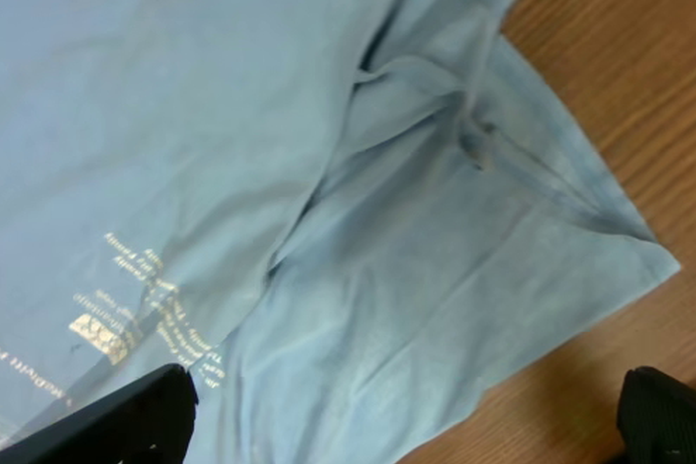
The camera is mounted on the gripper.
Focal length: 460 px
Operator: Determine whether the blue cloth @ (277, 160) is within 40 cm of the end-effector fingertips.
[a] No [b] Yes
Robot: b
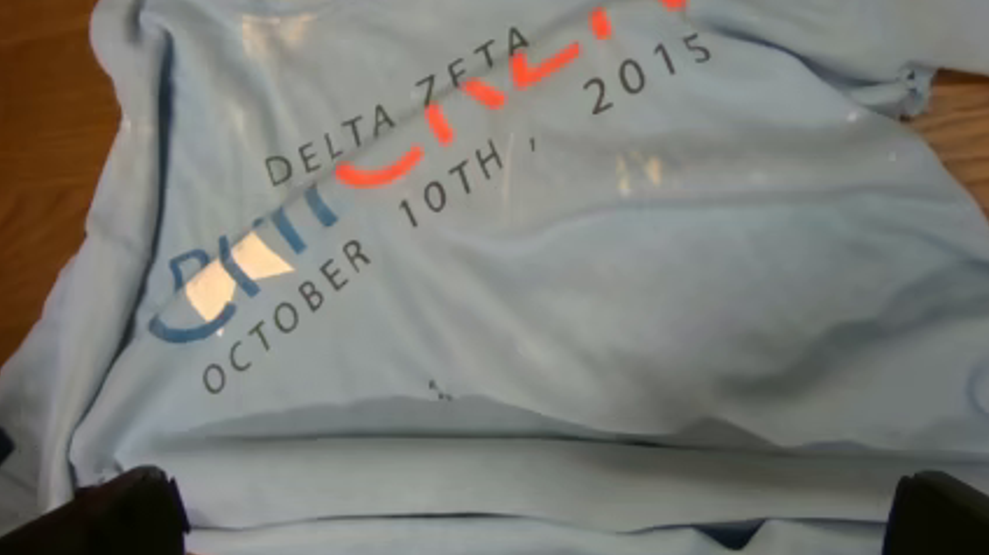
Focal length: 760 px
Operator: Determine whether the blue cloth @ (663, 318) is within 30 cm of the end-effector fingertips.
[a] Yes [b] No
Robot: a
